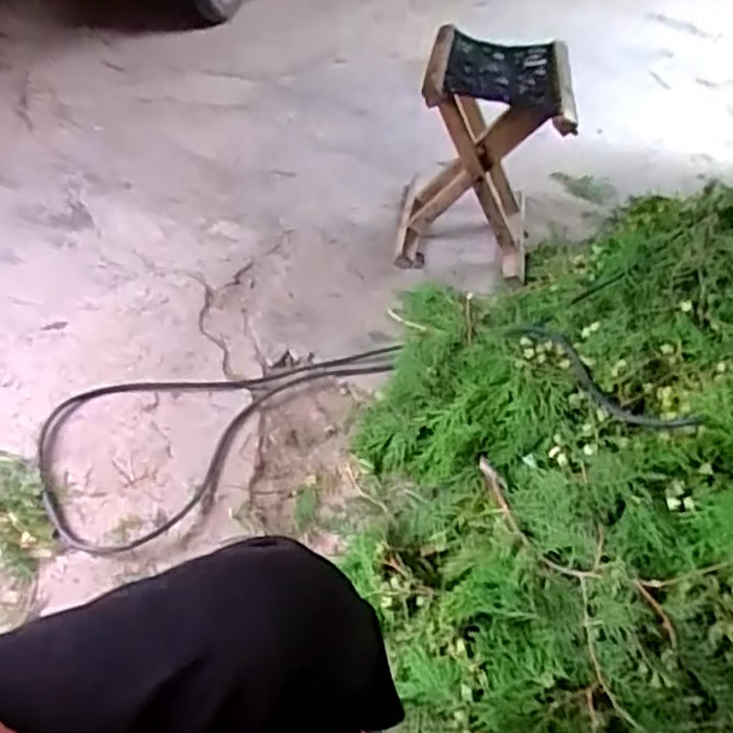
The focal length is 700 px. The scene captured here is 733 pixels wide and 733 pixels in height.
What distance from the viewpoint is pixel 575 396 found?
2.841ft

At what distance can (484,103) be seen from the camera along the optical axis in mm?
1206

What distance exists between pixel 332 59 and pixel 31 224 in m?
1.236

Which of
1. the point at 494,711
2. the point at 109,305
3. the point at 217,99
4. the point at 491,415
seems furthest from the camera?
the point at 217,99

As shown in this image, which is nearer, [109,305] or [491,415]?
[491,415]

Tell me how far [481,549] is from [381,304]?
1.785 feet

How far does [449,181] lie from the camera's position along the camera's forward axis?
1323 mm

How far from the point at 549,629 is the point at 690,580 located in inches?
5.63

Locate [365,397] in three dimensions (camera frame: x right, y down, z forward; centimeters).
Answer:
(-0.1, 4.6, 105.2)

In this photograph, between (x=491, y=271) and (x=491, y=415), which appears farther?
(x=491, y=271)

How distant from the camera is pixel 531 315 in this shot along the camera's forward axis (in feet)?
3.822

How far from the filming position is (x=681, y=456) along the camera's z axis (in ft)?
2.541

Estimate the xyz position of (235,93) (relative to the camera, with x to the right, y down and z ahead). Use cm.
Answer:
(-31.0, -64.7, 166.2)

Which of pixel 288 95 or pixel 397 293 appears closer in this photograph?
pixel 397 293

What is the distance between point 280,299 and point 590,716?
2.612 feet

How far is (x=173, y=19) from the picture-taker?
215.1cm

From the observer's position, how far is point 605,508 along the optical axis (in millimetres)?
778

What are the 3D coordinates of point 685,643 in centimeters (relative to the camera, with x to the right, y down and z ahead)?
(30.3, 26.3, 66.6)

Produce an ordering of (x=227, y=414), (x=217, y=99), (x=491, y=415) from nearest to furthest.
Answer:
1. (x=491, y=415)
2. (x=227, y=414)
3. (x=217, y=99)

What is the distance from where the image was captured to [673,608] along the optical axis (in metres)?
0.664

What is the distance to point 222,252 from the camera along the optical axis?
125.0 centimetres

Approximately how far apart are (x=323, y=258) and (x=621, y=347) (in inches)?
22.95

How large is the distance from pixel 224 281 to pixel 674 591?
84.2 centimetres
